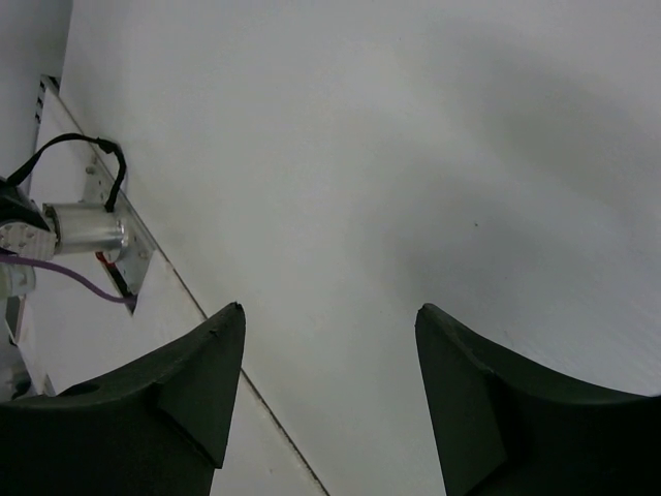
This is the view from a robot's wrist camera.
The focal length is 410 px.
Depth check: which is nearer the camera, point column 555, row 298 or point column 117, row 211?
Point column 555, row 298
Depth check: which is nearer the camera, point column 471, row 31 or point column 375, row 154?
Point column 471, row 31
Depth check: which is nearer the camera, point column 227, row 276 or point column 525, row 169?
Point column 525, row 169
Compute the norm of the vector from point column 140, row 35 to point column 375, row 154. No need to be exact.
~37 cm
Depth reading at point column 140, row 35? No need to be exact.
~48 cm
